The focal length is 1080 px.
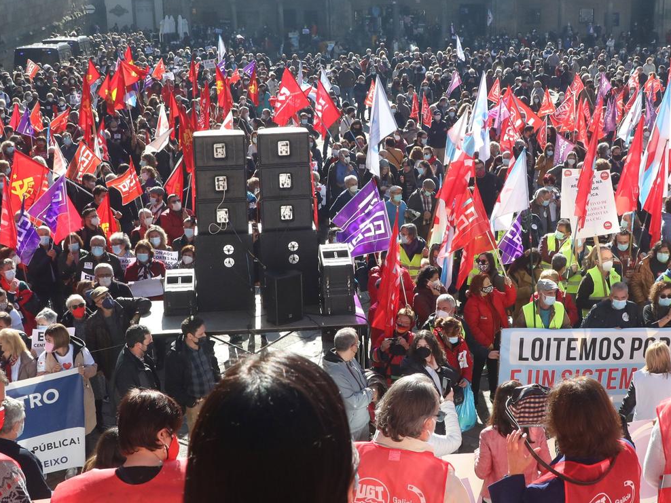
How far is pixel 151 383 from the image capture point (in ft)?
27.9

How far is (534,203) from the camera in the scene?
13.2 m

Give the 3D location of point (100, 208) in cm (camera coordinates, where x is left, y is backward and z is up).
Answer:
(267, -1263, 50)

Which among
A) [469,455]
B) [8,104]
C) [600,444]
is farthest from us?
[8,104]

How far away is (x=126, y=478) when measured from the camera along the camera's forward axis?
3.89 metres

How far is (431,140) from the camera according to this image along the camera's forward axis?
65.4 ft

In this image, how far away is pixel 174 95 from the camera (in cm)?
1974

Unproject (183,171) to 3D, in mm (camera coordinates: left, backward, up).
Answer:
(2015, -14592, 1068)

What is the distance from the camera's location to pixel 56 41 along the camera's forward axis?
130 ft

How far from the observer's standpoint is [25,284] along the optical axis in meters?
10.9

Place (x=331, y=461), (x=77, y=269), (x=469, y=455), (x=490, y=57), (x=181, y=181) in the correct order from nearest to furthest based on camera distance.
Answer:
(x=331, y=461) → (x=469, y=455) → (x=77, y=269) → (x=181, y=181) → (x=490, y=57)

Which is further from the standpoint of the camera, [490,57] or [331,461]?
[490,57]

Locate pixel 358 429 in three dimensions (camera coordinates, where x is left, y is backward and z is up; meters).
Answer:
(-0.16, -7.37, -1.21)

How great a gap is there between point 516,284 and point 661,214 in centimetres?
266

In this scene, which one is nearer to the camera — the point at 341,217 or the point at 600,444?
the point at 600,444

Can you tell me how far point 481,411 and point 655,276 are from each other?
265cm

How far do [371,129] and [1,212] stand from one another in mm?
5762

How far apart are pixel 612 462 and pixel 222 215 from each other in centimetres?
795

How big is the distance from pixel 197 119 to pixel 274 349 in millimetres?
17432

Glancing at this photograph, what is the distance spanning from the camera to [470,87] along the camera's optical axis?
25.7m

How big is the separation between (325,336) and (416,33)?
4140 cm

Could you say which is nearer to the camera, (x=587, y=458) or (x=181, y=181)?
(x=587, y=458)

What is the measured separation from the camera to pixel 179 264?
12.8 metres
